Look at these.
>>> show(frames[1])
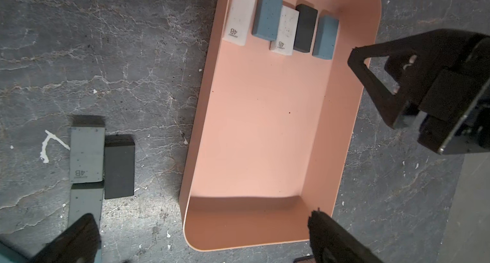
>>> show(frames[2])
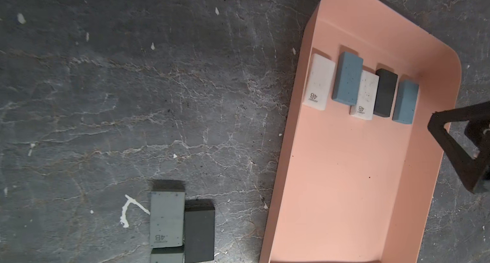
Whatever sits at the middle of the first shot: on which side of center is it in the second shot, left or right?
Right.
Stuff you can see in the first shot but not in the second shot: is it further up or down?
Down.
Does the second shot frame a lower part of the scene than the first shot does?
No.
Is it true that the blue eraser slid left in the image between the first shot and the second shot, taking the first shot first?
No.
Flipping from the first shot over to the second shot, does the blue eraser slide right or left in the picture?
Right.
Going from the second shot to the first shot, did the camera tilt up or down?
Down.
